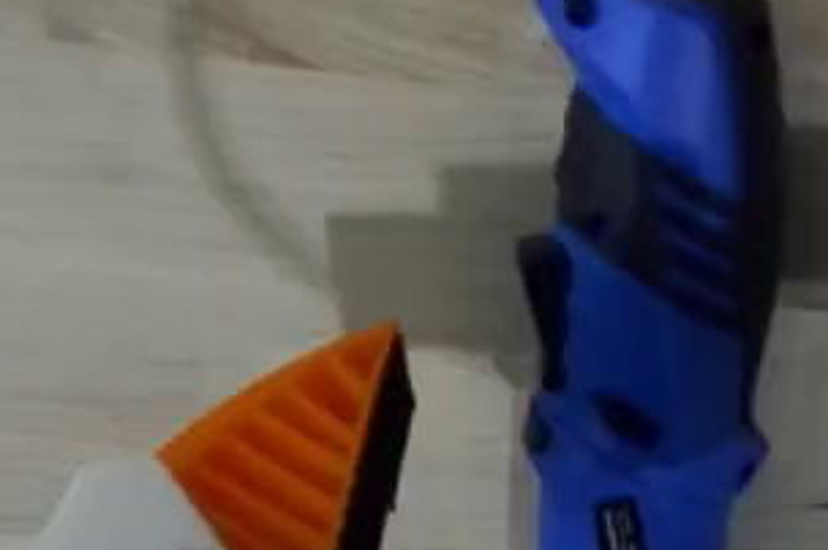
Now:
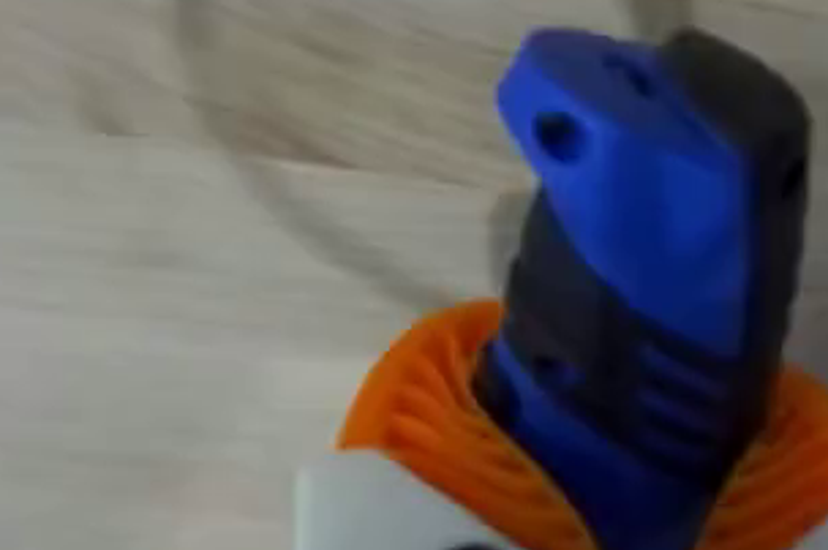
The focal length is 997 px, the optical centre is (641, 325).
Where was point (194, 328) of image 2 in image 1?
[164, 247]
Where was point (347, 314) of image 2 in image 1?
[318, 226]
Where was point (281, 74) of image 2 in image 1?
out of view
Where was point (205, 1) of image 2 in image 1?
out of view
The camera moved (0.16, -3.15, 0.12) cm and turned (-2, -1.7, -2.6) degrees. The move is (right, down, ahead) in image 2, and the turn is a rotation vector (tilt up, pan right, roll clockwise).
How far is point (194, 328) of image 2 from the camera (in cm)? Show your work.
In image 1: (164, 247)
Lens distortion: small
Corrected for the turn = (164, 247) rotated by (2, 1.7, 2.6) degrees = (203, 192)
Shift in y = 192 − 328 = -136 px
Pixels from centre = 192 − 325 = -133 px
Depth = (focal length × move down − pixels from centre × move ahead) ÷ shift = (997 × (-3.15) − (-133) × 0.12) ÷ (-136) = (-3140.55 − (-15.96)) ÷ (-136) = -3124.59 ÷ (-136) = 23.0 cm
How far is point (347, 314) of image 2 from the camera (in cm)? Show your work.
In image 1: (318, 226)
Lens distortion: small
Corrected for the turn = (318, 226) rotated by (2, 1.7, 2.6) degrees = (355, 178)
Shift in y = 178 − 314 = -136 px
Pixels from centre = 178 − 325 = -147 px
Depth = (focal length × move down − pixels from centre × move ahead) ÷ shift = (997 × (-3.15) − (-147) × 0.12) ÷ (-136) = (-3140.55 − (-17.64)) ÷ (-136) = -3122.91 ÷ (-136) = 23.0 cm
